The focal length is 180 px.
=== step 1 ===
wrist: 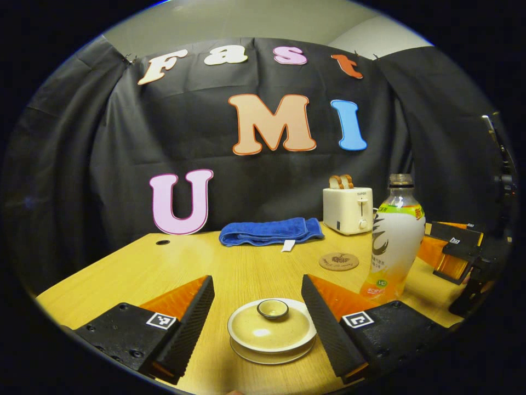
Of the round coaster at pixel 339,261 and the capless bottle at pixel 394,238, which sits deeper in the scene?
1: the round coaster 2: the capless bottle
1
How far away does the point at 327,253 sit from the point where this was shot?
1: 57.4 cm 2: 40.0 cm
2
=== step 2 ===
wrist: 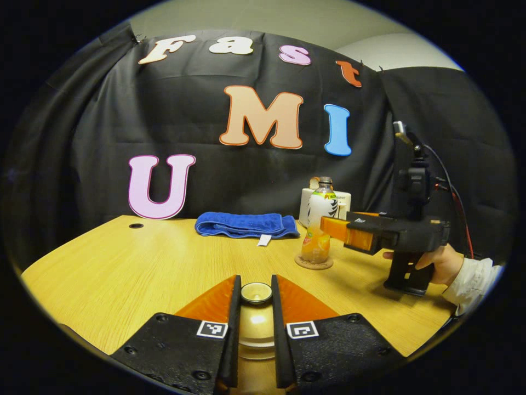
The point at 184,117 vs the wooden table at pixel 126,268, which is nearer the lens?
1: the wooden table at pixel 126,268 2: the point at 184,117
1
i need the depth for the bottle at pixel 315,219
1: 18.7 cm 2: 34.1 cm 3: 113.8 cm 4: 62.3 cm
2
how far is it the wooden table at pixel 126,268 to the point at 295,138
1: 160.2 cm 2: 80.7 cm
2
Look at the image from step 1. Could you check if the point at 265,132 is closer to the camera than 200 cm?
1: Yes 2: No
1
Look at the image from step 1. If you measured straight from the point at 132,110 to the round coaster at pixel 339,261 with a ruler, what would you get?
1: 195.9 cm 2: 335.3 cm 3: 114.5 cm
3
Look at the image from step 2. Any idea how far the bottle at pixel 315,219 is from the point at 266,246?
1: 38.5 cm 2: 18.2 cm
2
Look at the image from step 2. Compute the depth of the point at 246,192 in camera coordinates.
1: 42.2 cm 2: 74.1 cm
2
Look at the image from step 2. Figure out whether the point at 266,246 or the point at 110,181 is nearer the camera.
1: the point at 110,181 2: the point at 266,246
2
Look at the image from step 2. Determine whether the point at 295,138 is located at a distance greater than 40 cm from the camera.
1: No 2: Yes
2
